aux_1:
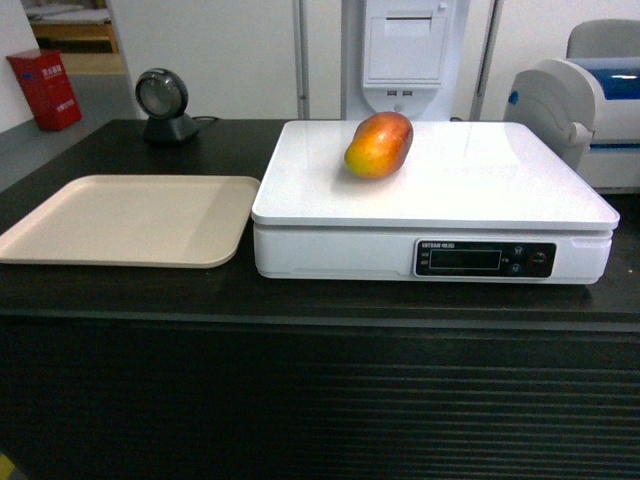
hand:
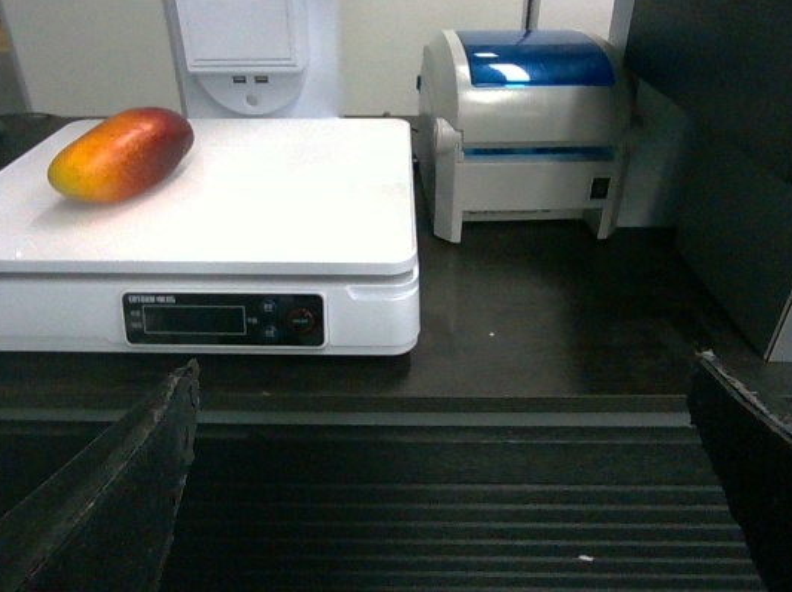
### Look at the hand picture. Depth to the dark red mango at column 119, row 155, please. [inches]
~16.9 inches

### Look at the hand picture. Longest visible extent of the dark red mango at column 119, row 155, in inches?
~4.3 inches

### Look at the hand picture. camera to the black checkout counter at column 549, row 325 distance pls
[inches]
~18.3 inches

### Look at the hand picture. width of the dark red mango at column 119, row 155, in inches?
~2.3 inches

